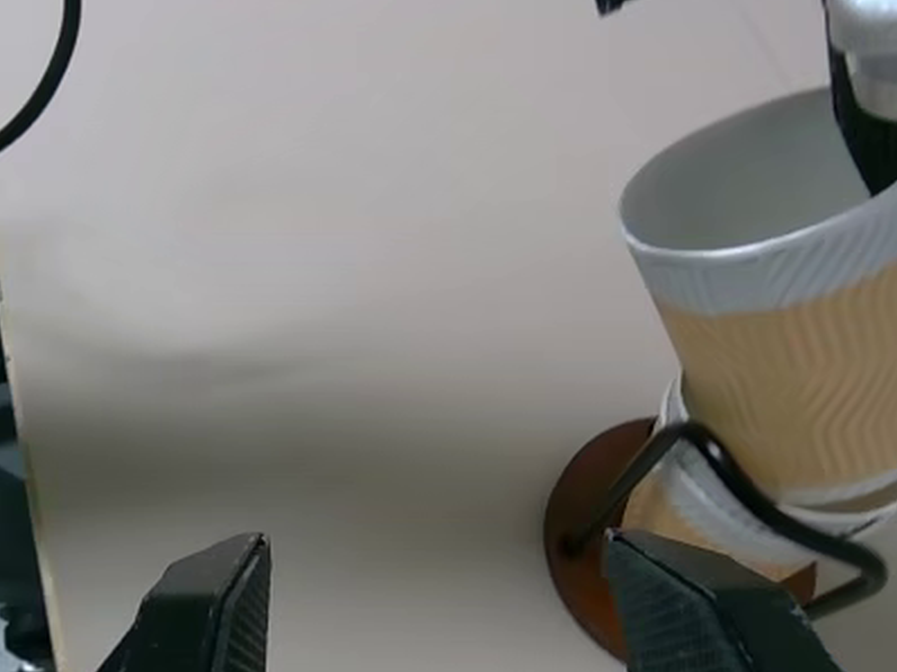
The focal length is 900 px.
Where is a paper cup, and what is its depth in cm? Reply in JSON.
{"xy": [789, 278], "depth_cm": 19.0}
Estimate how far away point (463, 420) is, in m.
0.37
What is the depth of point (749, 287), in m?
0.20
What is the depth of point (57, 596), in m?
0.33
